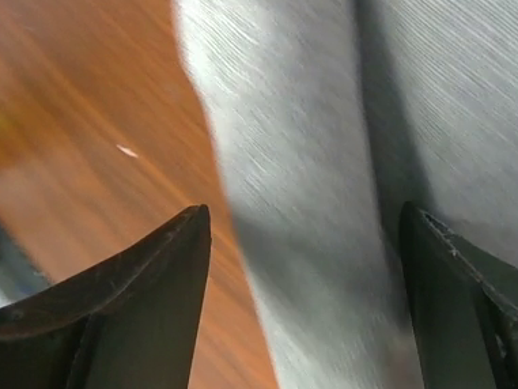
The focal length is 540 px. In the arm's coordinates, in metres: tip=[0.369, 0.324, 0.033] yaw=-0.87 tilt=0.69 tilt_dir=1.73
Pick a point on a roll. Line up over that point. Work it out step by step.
Roll: at (312, 223)
Where the gripper would land: (303, 214)
Error right in the picture ≈ 0.013 m
Error up in the picture ≈ 0.012 m
Picture right, in the arm's axes = (cos(yaw), sin(yaw)) = (cos(-0.87), sin(-0.87)) = (0.645, -0.764)
Picture up, in the arm's axes = (-sin(yaw), cos(yaw)) = (0.764, 0.645)
Move = error right × picture right + error up × picture up = 0.013 × (0.645, -0.764) + 0.012 × (0.764, 0.645) = (0.018, -0.002) m
Goal = tip + move = (0.369, 0.324) + (0.018, -0.002) = (0.387, 0.322) m
Length of the move = √(0.018² + (-0.002)²) = 0.018 m
Lined up before moving (within 0.02 m)? 0.018 < 0.02, so yes
